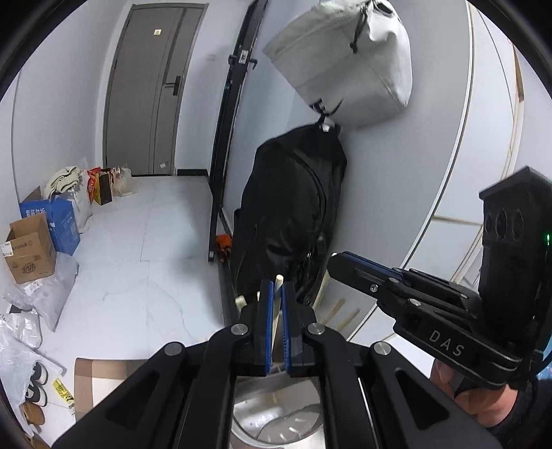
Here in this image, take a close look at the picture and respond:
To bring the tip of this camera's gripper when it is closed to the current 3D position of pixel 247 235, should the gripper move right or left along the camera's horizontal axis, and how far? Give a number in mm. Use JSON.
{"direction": "left", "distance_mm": 66}

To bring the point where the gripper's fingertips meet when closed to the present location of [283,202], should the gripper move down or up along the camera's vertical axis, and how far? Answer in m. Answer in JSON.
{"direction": "up", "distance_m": 0.092}

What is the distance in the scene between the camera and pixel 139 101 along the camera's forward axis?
1.452 meters

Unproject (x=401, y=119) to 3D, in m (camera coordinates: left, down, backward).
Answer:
(-0.211, -0.195, -0.270)

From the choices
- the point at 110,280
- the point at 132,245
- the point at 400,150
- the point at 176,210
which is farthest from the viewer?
the point at 176,210

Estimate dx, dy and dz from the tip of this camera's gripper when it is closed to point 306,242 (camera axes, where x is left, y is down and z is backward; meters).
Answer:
(-0.056, -0.023, -0.243)

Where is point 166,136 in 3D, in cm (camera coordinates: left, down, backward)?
(111.5, -102.1, -179.6)

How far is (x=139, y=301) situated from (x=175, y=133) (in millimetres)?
1765

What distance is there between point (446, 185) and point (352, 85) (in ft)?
0.674

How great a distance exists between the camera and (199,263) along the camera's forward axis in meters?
1.042

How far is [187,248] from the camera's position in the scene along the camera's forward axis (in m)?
1.119

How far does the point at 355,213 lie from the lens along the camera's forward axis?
39.5cm

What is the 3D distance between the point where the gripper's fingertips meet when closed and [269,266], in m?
0.285

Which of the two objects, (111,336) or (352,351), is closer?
(352,351)

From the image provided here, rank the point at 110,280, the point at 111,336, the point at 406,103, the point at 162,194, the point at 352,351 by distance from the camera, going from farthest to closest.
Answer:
the point at 162,194, the point at 110,280, the point at 111,336, the point at 406,103, the point at 352,351

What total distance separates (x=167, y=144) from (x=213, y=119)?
1.778 ft

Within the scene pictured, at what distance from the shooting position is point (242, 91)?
1.056 meters

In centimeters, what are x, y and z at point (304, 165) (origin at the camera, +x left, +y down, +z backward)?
(-5.0, -12.0, -34.6)

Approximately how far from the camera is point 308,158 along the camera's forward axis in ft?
1.148

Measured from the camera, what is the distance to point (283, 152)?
371 mm

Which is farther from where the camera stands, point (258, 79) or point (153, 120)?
point (153, 120)

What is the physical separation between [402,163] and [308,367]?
0.340 metres

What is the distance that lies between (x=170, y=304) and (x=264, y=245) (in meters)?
0.633

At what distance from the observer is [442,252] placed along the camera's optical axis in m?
0.418

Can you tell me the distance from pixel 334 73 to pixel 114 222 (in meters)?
1.476

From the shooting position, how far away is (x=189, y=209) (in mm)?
1490
